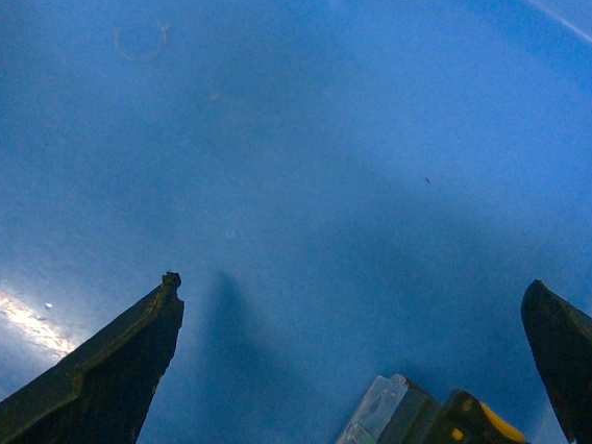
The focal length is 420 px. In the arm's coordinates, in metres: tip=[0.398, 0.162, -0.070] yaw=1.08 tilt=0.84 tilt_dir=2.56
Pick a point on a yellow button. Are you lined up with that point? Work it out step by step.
Yellow button: at (503, 427)
Going straight down, the gripper lands at: (340, 306)
Gap right in the picture ~ 0.035 m
Gap up in the picture ~ -0.028 m
Picture right, in the arm's axes = (cos(yaw), sin(yaw)) = (cos(1.08), sin(1.08)) = (0.471, 0.882)
Picture up, in the arm's axes = (-sin(yaw), cos(yaw)) = (-0.882, 0.471)
Move = gap right * picture right + gap up * picture up = 0.035 * (0.471, 0.882) + (-0.028) * (-0.882, 0.471) = (0.041, 0.018) m
New position = tip + move = (0.398, 0.162) + (0.041, 0.018) = (0.439, 0.180) m
Length of the move = sqrt(0.041**2 + 0.018**2) = 0.045 m
Lined up (within 0.02 m)? 0.045 >= 0.02, so no
